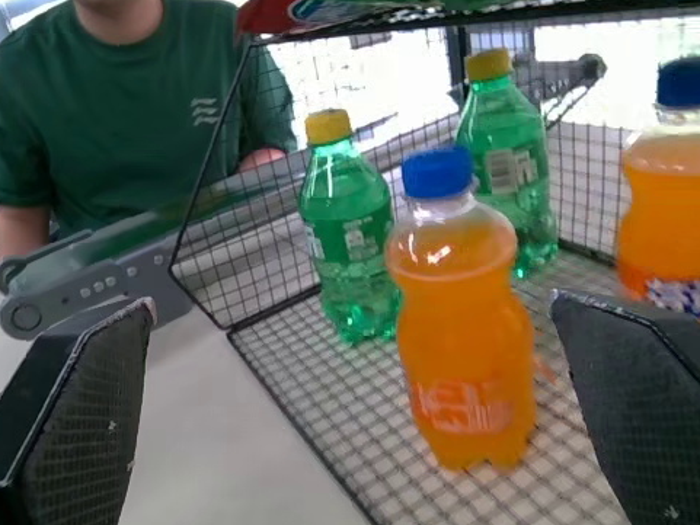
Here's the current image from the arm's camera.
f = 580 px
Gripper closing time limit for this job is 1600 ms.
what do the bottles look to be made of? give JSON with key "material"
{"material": "clear plastic"}
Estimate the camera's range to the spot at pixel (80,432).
0.066 m
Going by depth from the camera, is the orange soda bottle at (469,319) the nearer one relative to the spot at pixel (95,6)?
Yes
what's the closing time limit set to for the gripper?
1600 ms
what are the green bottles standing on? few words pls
on the wire mesh shelf
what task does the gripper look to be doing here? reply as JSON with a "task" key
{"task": "picking or placing a drink bottle on a mesh shelf"}
